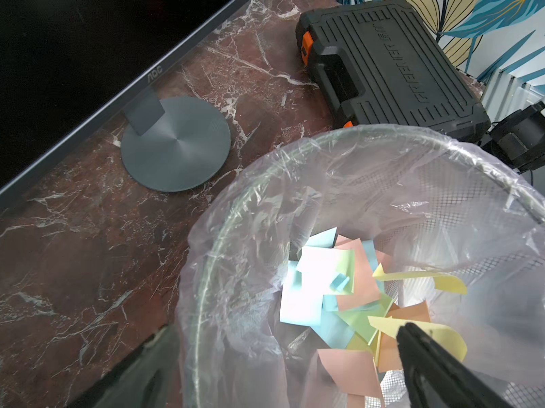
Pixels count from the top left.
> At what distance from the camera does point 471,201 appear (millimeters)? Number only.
161
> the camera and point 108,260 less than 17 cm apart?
nope
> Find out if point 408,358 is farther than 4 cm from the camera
yep
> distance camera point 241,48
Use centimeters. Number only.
54.9
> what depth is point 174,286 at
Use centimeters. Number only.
37.4
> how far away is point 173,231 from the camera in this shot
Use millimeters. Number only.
403
